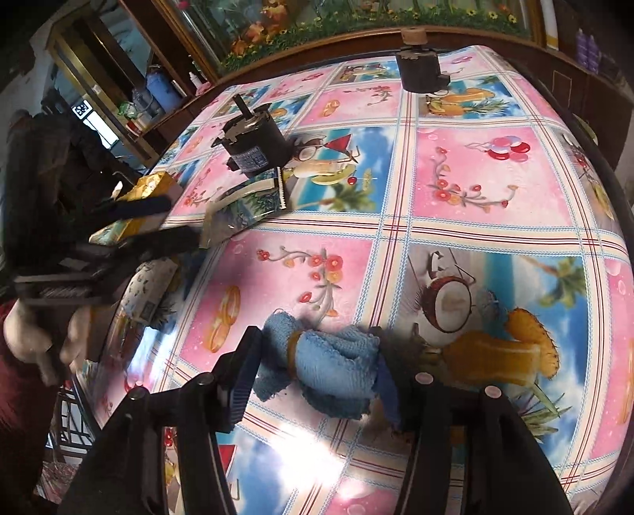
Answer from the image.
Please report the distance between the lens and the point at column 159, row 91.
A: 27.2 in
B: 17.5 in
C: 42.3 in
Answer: C
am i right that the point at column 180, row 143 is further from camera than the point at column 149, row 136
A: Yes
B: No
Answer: B
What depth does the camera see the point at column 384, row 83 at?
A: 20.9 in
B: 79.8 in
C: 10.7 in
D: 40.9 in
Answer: C
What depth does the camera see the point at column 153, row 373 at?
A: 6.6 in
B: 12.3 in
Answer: A
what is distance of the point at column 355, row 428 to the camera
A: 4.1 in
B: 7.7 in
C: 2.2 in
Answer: A
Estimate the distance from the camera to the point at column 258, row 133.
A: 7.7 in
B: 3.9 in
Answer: A
